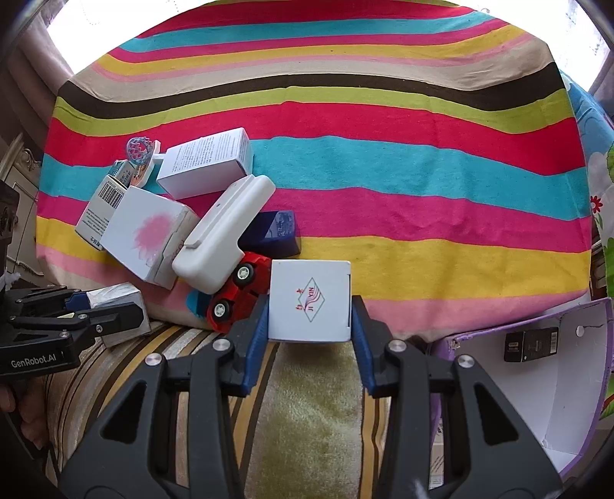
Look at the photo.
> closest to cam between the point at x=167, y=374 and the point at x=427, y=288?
The point at x=167, y=374
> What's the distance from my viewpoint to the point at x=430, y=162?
19.8 centimetres
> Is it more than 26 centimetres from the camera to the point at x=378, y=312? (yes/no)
No
